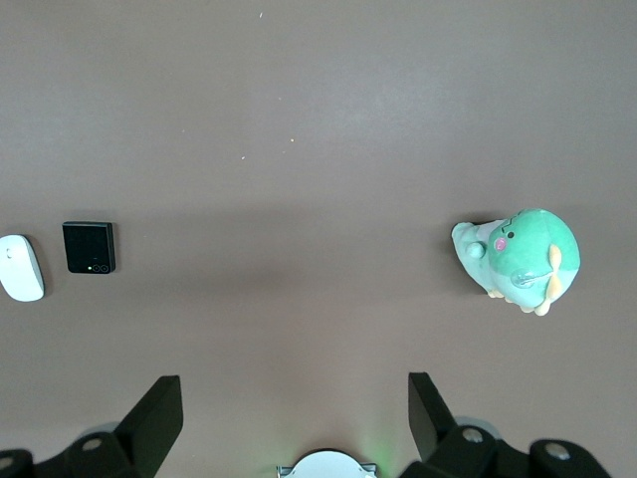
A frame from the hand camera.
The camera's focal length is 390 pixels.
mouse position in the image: 21,267
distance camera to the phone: 610 mm.
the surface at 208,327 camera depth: 657 mm.
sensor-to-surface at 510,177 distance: 597 mm.
